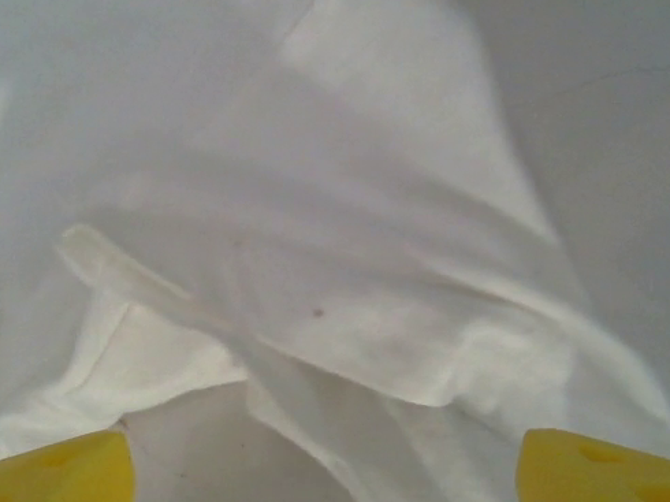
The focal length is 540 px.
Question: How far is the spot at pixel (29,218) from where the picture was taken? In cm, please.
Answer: 16.7 cm.

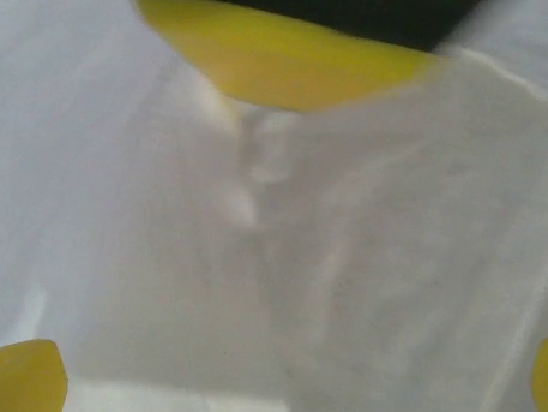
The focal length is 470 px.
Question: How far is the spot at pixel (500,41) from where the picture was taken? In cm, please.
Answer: 21.4 cm.

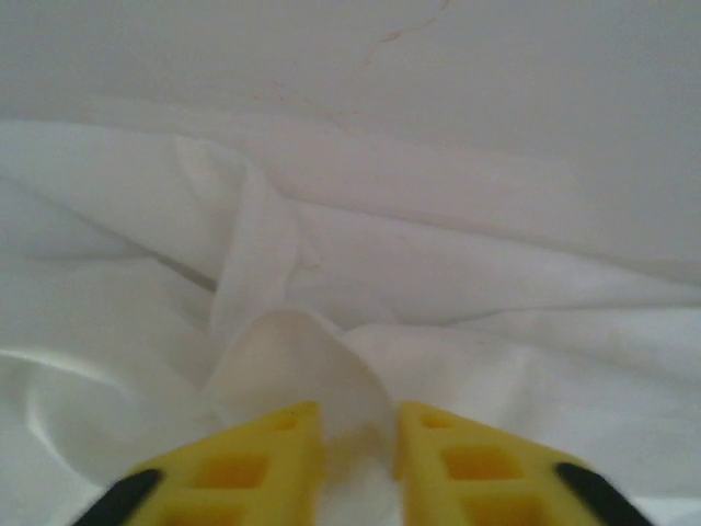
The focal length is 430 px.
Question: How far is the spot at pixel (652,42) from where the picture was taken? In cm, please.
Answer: 17.9 cm.

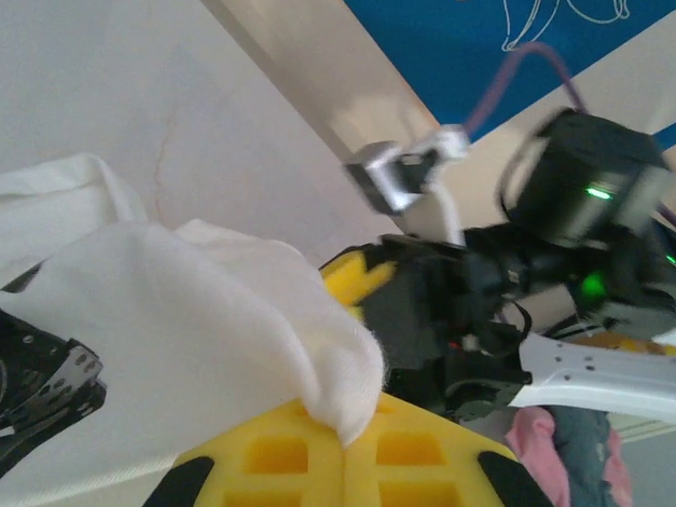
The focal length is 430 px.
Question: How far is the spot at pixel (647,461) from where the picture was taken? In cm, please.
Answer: 152.7 cm.

